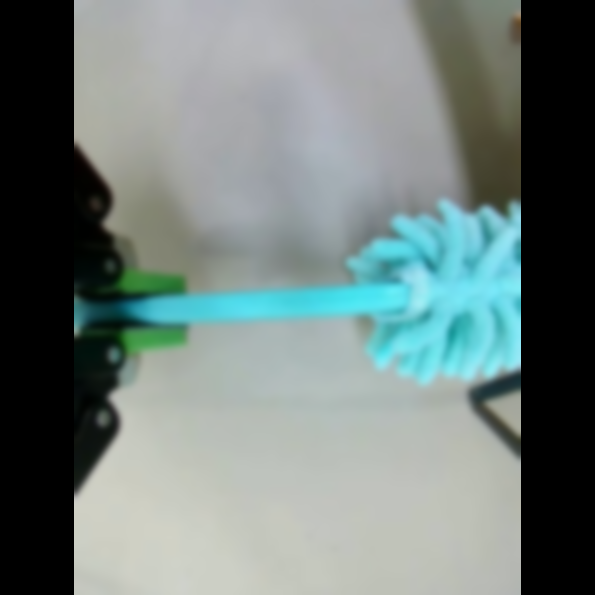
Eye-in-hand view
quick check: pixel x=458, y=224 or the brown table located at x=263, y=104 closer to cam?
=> pixel x=458, y=224
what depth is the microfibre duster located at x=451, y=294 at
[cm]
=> roughly 13.2 cm
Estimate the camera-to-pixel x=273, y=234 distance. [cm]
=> roughly 21.2 cm
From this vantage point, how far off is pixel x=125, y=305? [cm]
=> roughly 12.2 cm
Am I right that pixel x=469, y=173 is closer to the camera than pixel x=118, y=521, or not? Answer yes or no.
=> yes
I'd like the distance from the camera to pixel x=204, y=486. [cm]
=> roughly 23.8 cm
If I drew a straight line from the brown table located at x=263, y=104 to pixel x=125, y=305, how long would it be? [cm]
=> roughly 13.7 cm
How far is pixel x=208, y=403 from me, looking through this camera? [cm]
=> roughly 22.8 cm
